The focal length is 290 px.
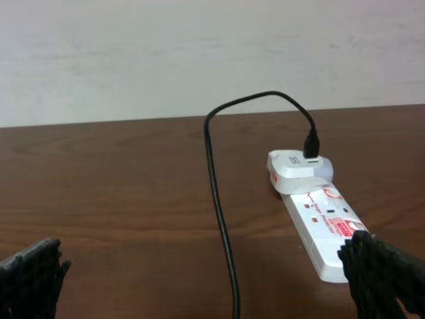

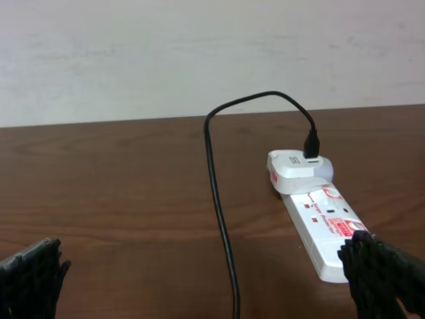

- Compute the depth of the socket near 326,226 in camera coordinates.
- ~30.6 centimetres
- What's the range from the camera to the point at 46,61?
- ~53.6 centimetres
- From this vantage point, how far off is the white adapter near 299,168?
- ~33.7 centimetres
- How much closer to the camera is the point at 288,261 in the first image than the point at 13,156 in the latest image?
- 19.1 centimetres
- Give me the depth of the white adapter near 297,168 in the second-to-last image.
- ~33.7 centimetres
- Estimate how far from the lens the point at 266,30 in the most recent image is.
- ~55.2 centimetres
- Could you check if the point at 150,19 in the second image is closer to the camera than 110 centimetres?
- yes
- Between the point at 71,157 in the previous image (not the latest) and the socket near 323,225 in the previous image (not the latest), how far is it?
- ~40.5 centimetres
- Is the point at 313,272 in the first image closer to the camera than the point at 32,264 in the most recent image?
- no
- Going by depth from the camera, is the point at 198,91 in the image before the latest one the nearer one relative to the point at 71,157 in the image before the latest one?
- no
